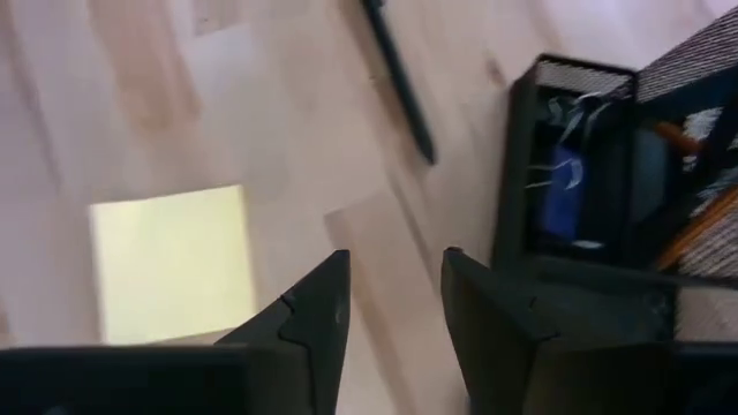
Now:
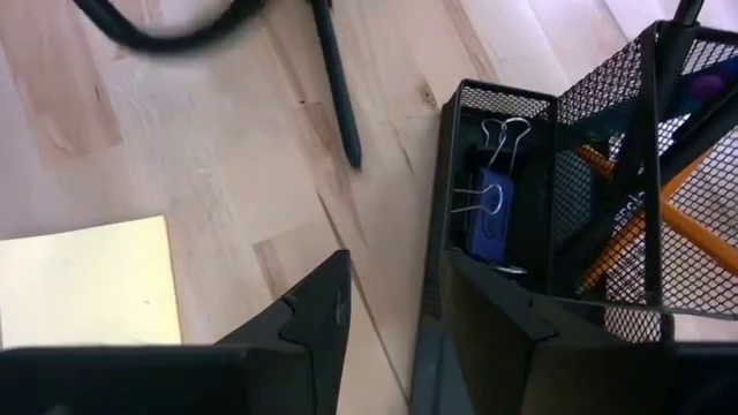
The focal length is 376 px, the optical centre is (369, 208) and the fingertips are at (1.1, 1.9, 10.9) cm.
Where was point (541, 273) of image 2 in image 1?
[615, 248]
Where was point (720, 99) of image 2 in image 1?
out of view
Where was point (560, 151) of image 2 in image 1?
[638, 128]
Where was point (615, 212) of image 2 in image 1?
[700, 189]
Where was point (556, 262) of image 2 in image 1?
[634, 235]
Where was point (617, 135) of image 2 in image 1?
[698, 112]
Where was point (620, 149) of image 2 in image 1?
[705, 125]
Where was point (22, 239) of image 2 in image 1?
[114, 203]
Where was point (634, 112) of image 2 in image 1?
[723, 85]
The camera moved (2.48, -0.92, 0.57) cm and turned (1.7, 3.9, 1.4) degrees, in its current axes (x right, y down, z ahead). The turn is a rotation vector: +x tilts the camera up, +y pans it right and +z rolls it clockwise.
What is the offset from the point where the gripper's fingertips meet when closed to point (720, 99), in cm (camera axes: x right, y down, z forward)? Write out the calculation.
Match in image 1: out of view, so can't triangulate
Depth by eye ≈ 13.9 cm
Right of the camera ≈ 13.2 cm
Down from the camera ≈ -4.1 cm
Offset = (right, down, depth) - fingertips = (13.2, -4.1, 13.9) - (1.1, 1.9, 10.9) = (12.1, -6.0, 3.0) cm
If I closed now, would that point be between the fingertips? no
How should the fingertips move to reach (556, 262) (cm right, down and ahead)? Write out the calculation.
Match in image 1: (634, 235)
Lens distortion: small
With the camera's turn undone = (634, 235) rotated by (-1.7, -3.9, -1.4) degrees = (599, 239)
Disparity in x = 599 - 556 = 43 px
Pixels from centre = 599 - 369 = 230 px
Depth = (focal length · move right - pixels from centre · move ahead) / disparity = (376 · 2.48 - 230 · 0.57) / 43 = (932.48 - 131.1) / 43 = 801.38 / 43 = 18.6 cm
Right of the camera = (x - centre x) · depth / focal length = (556 - 369) · 18.6 / 376 = 9.3 cm
Down from the camera = (y - centre y) · depth / focal length = (262 - 208) · 18.6 / 376 = 2.7 cm
Offset = (right, down, depth) - fingertips = (9.3, 2.7, 18.6) - (1.1, 1.9, 10.9) = (8.2, 0.8, 7.7) cm
If I closed now, would that point be between the fingertips? no
